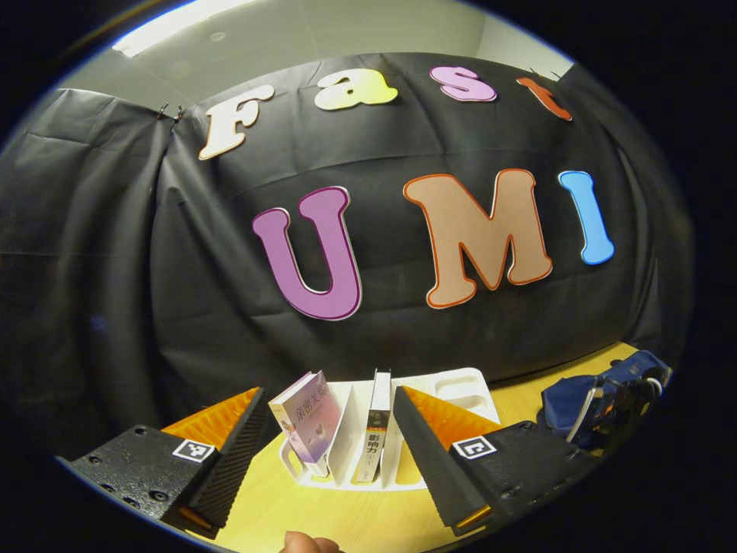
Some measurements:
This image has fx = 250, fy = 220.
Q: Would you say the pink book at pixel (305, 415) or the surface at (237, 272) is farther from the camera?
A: the surface at (237, 272)
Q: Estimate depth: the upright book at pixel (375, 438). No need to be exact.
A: 0.27 m
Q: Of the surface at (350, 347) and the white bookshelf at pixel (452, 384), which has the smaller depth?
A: the white bookshelf at pixel (452, 384)
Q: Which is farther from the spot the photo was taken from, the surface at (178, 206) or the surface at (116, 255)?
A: the surface at (178, 206)
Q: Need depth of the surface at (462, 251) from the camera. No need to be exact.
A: 0.50 m
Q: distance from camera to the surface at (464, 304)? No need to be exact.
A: 0.52 m
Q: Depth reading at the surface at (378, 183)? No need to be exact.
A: 0.53 m
